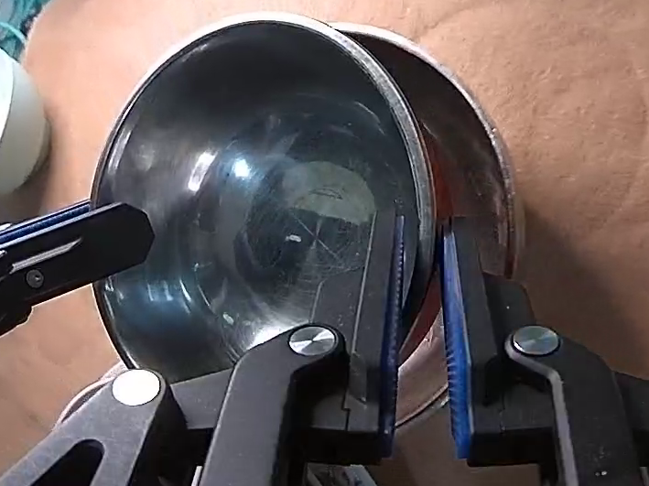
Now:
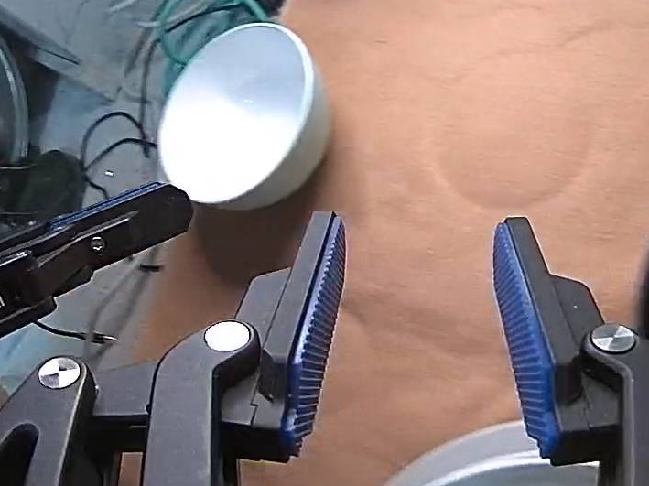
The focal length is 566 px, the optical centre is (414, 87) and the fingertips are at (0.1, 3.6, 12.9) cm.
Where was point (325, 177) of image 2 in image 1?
[52, 168]
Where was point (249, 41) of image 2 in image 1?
out of view
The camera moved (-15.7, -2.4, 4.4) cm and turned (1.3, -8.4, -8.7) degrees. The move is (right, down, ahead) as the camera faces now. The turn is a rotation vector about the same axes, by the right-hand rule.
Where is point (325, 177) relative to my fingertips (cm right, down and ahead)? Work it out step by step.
Match in image 1: (52, 168)
Lens distortion: too large to triangulate
Depth ≈ 32.7 cm
Right of the camera = (x - centre x) * depth / focal length = (325 - 414) * 32.7 / 566 = -5.1 cm
Down from the camera = (y - centre y) * depth / focal length = (177 - 87) * 32.7 / 566 = 5.2 cm
From the fingertips = (right, down, depth) - fingertips = (-5.1, 5.2, 32.7) - (0.1, 3.6, 12.9) = (-5.2, 1.6, 19.8) cm
If I closed now, would that point be between the fingertips? no
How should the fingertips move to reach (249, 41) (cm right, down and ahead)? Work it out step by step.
Match in image 1: out of view, so can't triangulate
Depth ≈ 32.7 cm
Right of the camera ≈ -9.8 cm
Down from the camera ≈ -2.7 cm
From the fingertips = (right, down, depth) - fingertips = (-9.8, -2.7, 32.7) - (0.1, 3.6, 12.9) = (-9.9, -6.3, 19.8) cm
If I closed now, would that point be between the fingertips? no
